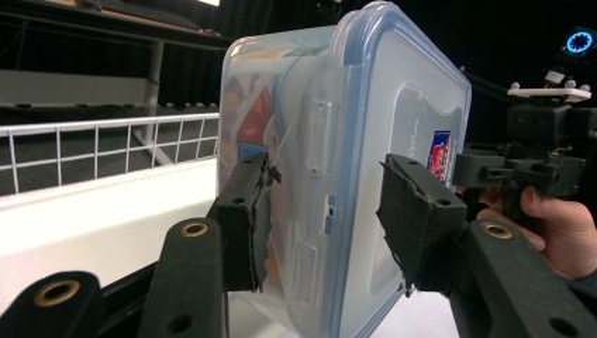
Query: How much greater is the camera distance to the spot at <556, 234> than to the spot at <406, 69>? Round it.
Result: 13 centimeters.
Query: How much greater is the camera distance to the spot at <580, 134> than to the spot at <376, 175>? Round it.
Result: 14 centimeters.
Query: How much greater is the camera distance to the container near <393, 120> than to the spot at <249, 257>? Round it.
Result: 5 centimeters.
Query: Where along the depth axis is the spot at <338, 207>, counting from the camera? Round it.
Result: 10 centimeters.
